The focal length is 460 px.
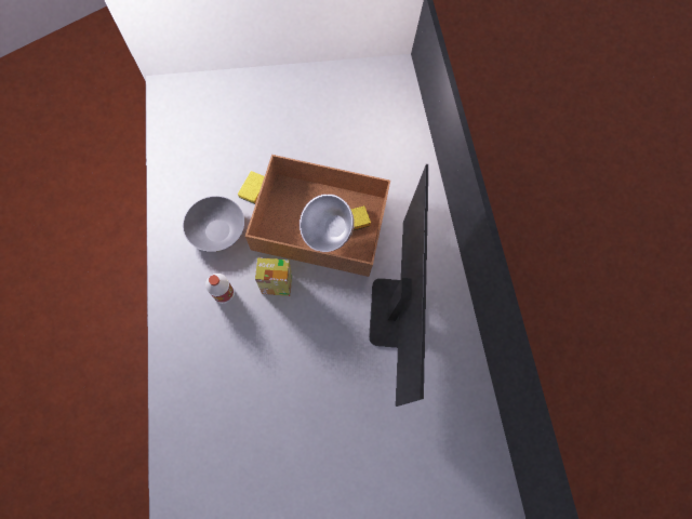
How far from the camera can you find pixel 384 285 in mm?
1500

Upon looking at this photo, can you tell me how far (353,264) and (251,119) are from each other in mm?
698

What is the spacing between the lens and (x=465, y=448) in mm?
1353

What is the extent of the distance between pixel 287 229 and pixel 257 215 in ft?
0.372

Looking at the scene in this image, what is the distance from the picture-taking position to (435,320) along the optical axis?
1479 mm

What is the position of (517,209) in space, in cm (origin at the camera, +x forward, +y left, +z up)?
(258.7, -95.6, 28.0)

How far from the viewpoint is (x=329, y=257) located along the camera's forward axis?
143.4cm

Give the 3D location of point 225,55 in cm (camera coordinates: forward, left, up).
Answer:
(171.4, 44.5, 75.3)

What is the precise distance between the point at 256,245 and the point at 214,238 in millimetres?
162

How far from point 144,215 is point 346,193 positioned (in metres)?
1.369

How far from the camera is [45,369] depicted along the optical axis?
2.177 m

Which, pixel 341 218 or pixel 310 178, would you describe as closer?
pixel 341 218

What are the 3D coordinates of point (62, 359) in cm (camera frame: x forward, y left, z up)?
(219.5, 134.3, -47.3)

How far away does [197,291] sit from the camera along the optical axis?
1474mm

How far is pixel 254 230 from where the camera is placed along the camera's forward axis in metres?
1.500

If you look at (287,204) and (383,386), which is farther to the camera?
(287,204)

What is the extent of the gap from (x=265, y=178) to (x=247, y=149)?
0.780 ft

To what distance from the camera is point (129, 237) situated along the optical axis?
2420 millimetres

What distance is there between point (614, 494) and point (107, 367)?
2.416 metres

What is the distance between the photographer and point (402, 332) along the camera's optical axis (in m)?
1.301
